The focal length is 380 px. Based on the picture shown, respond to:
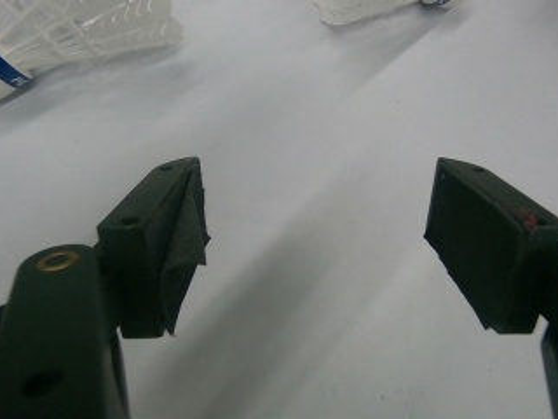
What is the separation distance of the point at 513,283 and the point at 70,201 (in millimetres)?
142

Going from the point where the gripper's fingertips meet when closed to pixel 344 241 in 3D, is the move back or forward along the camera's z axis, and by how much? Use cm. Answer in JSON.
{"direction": "forward", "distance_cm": 4.5}

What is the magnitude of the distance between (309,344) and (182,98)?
111mm

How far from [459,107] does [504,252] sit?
128 mm

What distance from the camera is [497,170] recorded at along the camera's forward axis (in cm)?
17.4

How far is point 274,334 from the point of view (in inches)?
5.40

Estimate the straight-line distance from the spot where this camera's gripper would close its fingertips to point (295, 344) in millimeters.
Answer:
62

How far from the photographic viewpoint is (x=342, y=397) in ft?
0.440

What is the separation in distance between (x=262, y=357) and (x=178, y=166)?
0.075m

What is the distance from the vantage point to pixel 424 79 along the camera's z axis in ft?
0.606

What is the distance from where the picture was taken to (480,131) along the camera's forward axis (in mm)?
180

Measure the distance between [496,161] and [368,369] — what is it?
115mm

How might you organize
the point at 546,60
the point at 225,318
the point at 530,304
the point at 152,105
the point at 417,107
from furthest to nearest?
the point at 546,60
the point at 417,107
the point at 152,105
the point at 225,318
the point at 530,304

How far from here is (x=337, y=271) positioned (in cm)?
14.8

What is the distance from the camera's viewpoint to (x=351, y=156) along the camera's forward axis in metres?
0.165

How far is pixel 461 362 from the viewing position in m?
0.144

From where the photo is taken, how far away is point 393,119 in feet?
0.572

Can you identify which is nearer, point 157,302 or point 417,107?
point 157,302

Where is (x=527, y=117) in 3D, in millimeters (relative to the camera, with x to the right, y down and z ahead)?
(129, -47, 188)

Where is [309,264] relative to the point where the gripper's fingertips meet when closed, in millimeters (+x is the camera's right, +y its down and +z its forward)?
(2, 26, 40)

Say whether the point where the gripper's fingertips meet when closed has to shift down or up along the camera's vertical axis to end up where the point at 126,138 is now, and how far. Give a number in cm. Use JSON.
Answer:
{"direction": "up", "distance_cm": 2.3}

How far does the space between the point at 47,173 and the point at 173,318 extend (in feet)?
0.297

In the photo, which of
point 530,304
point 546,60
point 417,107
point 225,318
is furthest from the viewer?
point 546,60

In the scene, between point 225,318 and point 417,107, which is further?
point 417,107

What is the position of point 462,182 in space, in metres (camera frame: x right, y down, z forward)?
(0.045, -0.007, 0.090)

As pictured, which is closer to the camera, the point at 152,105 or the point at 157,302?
the point at 157,302

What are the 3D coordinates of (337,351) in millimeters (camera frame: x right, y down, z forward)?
(22, 53, 139)
